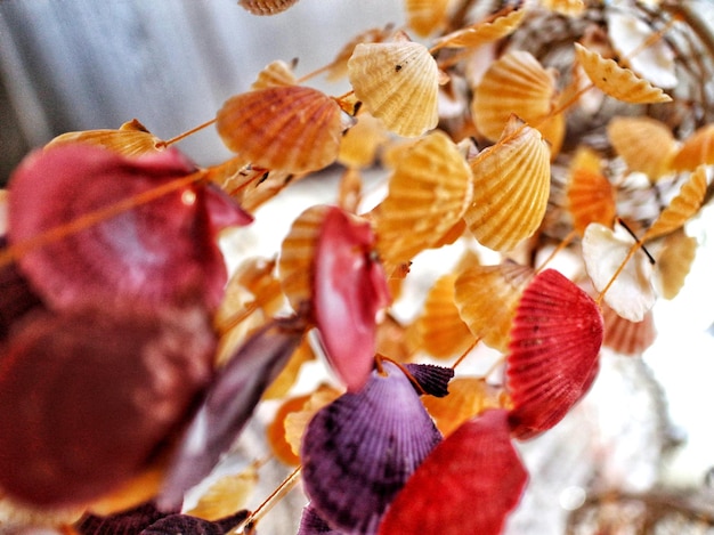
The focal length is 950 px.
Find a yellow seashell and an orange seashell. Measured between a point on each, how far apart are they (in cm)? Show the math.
Yellow seashell: pixel (510, 188), depth ≈ 21.9 cm
Orange seashell: pixel (422, 199), depth ≈ 18.6 cm
Offset in the image plane ≈ 2.3 cm
Depth offset = 21.9 - 18.6 = 3.3 cm
Distance = sqrt(offset in the image plane^2 + depth offset^2) = sqrt(2.3^2 + 3.3^2) = 4.0 cm
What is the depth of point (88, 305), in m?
0.160
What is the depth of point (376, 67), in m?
0.218
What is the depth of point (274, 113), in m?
0.195
